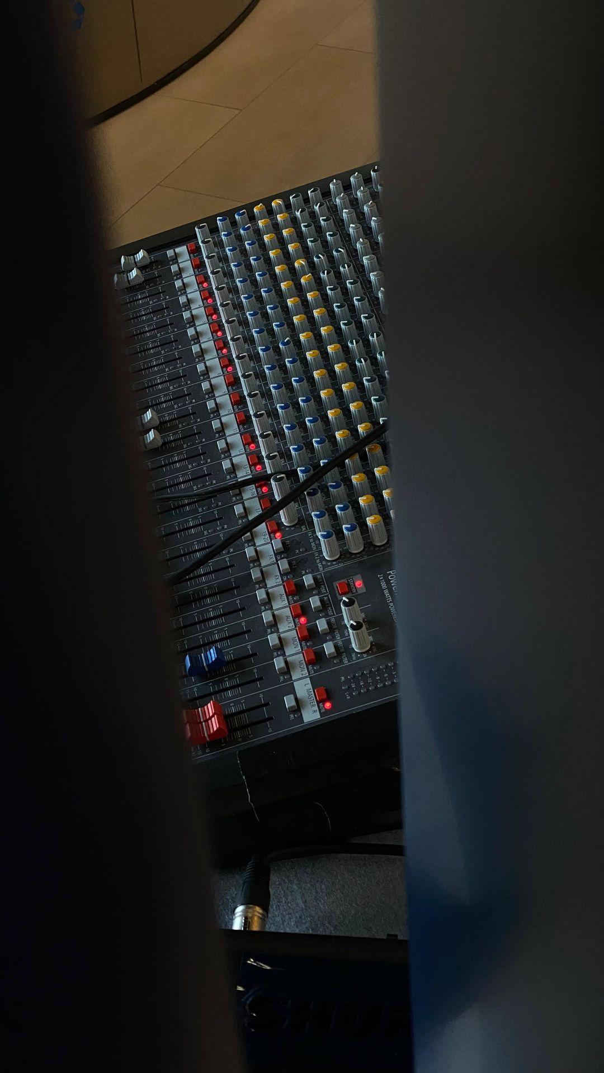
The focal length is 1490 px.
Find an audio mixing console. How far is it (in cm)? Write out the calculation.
Position in the image: (246, 444)
Edges: (259, 204), (285, 792)
Span in the image = sqrt((285 - 259)**2 + (792 - 204)**2) = 589 px
Real span ~ 63.2 cm
Distance from the camera = focal length * real span / span in the image = 1490 * 63.2 / 589 = 159.9 cm
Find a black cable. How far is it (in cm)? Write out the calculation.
Position in the image: (278, 504)
Edges: (171, 584), (386, 425)
Span in the image = sqrt((386 - 171)**2 + (584 - 425)**2) = 267 px
Real span ~ 27.7 cm
Distance from the camera = focal length * real span / span in the image = 1490 * 27.7 / 267 = 154.6 cm
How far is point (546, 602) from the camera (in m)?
0.68
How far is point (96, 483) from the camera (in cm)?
65.3
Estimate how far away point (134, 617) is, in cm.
65.9
